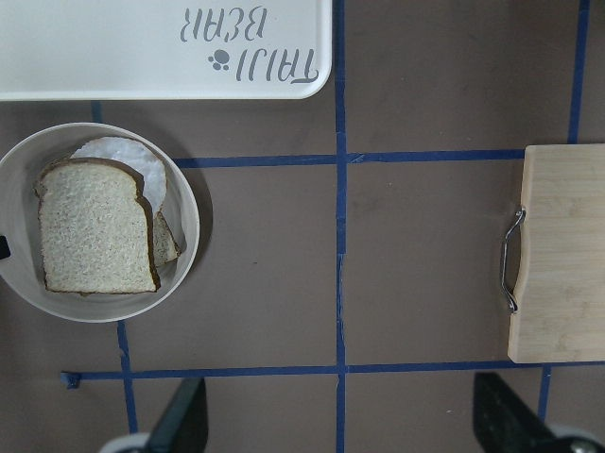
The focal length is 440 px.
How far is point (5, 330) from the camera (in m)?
0.488
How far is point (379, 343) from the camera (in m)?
0.495
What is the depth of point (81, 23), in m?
0.418
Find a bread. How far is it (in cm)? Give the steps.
Position in the image: (95, 217)
Edges: (90, 158), (102, 291)
Apparent size = √((102 - 90)² + (291 - 158)²) = 134 px
Physical size ≈ 13.2 cm
Distance from the camera = focal length · physical size / apparent size = 440 · 13.2 / 134 = 43.3 cm
